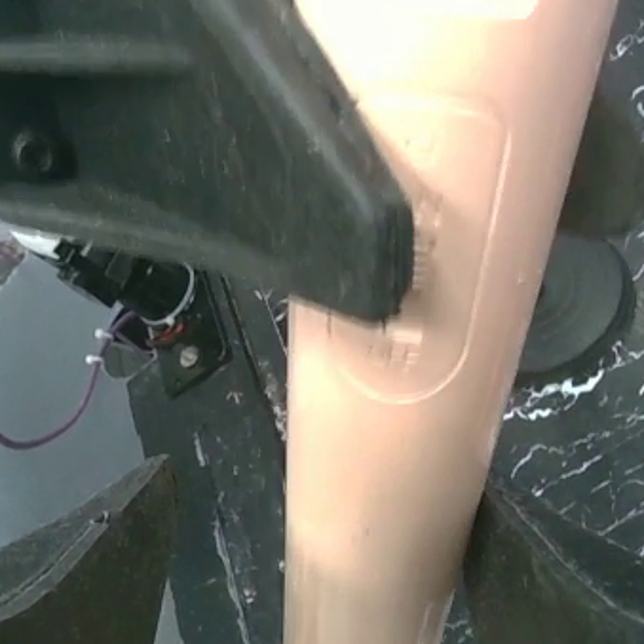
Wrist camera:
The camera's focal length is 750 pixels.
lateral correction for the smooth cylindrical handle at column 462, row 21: right
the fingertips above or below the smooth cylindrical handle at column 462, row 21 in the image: below
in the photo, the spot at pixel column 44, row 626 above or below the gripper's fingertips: below
